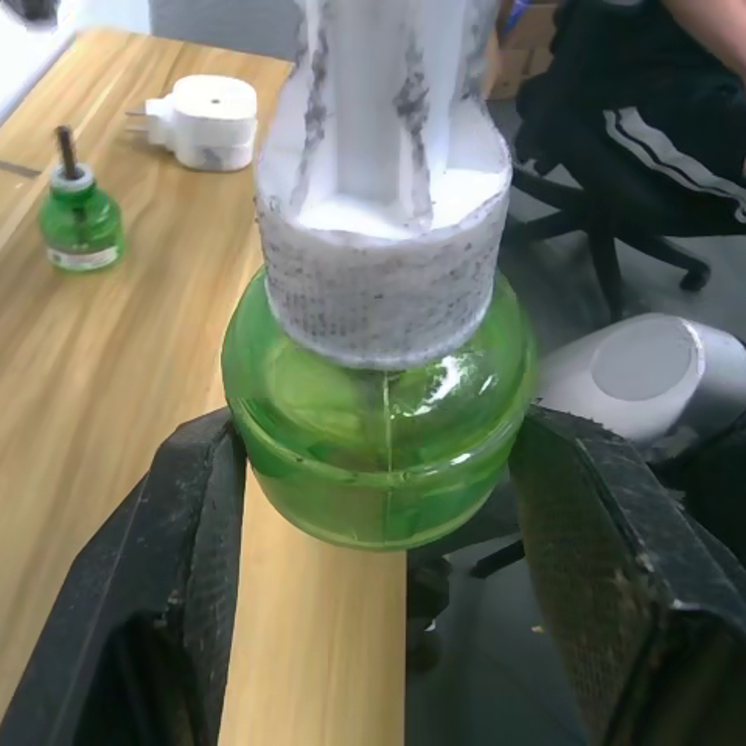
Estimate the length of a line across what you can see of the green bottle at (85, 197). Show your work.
True span ≈ 3.3 cm
Edge pixels: (45, 205), (107, 194)
Apparent span = √((107 - 45)² + (205 - 194)²) = 63 px
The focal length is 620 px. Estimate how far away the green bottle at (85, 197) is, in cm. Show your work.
Depth = focal length · true span / apparent span = 620 · 3.3 / 63 = 32.5 cm
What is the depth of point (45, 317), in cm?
31.6
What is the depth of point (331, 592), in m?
0.239
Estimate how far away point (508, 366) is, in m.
0.078
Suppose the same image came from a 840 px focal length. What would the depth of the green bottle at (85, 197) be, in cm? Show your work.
Depth = focal length · true span / apparent span = 840 · 3.3 / 63 = 44.0 cm
